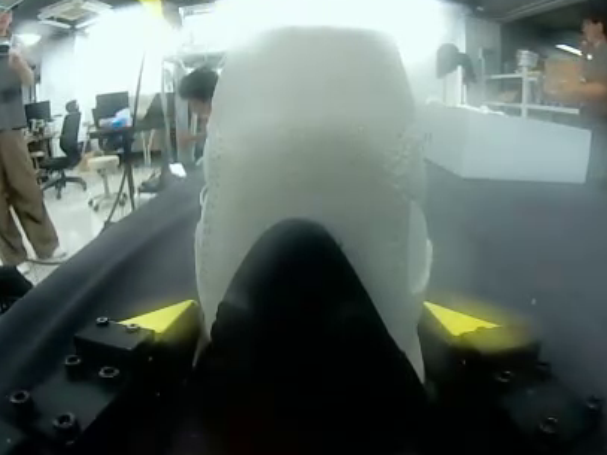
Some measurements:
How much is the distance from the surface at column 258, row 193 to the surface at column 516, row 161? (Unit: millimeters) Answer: Around 474mm.
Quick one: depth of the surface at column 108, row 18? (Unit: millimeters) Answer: Around 3326mm.
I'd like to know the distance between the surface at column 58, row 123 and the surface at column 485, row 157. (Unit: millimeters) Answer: Around 5610mm.
